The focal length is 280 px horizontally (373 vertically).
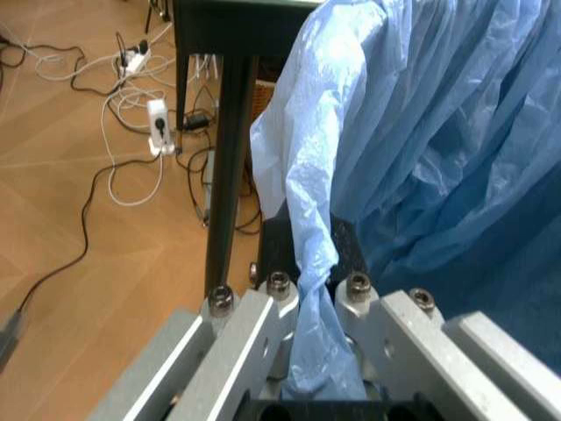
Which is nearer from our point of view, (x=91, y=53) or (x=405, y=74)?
(x=405, y=74)

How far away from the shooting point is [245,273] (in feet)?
3.167

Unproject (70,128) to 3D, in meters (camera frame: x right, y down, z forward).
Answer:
(-0.872, -0.260, 1.174)

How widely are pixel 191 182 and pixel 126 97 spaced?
0.529 metres

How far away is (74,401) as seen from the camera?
0.702m

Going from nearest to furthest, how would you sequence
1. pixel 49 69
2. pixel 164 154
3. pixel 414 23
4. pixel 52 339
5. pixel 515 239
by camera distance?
pixel 414 23
pixel 515 239
pixel 52 339
pixel 164 154
pixel 49 69

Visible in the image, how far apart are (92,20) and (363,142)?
2.068 meters

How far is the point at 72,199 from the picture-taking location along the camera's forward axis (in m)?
0.998

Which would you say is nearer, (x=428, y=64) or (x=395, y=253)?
(x=428, y=64)

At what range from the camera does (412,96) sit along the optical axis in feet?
0.487

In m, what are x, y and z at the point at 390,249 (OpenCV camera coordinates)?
(0.082, 0.021, 0.207)

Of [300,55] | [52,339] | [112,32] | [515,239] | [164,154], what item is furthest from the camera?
[112,32]

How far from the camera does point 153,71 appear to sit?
1.496 metres

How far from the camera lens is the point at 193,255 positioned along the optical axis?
97.3cm

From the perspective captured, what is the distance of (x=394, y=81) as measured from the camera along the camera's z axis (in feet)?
0.425

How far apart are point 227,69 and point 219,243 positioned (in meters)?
0.235

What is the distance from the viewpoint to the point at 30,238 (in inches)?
35.40

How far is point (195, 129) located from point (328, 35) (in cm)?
130.1

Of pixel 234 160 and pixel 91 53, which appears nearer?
pixel 234 160

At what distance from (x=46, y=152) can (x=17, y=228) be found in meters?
0.286

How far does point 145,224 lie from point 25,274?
341mm

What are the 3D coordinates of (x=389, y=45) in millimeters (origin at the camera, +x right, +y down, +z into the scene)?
(47, -53, 119)

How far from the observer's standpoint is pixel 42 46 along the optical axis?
1439 millimetres
